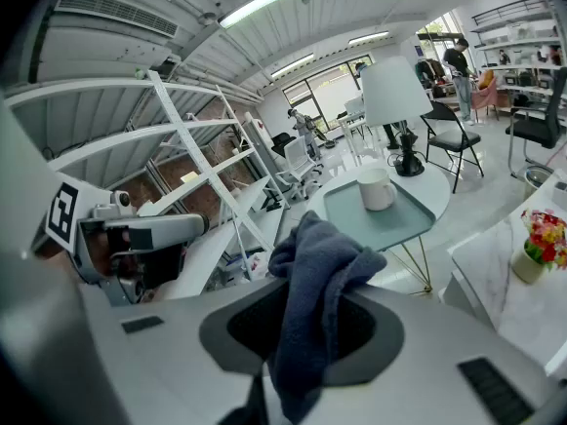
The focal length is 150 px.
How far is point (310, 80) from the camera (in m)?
3.993
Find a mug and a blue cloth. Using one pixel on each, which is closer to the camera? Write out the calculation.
Mug: pixel (378, 192), depth ≈ 33.6 cm
Blue cloth: pixel (321, 261), depth ≈ 8.7 cm
Depths: 8.7 < 33.6
Closer: blue cloth
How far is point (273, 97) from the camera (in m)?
4.304
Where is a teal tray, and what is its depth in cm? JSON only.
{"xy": [406, 220], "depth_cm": 29.6}
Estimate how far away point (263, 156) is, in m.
2.515
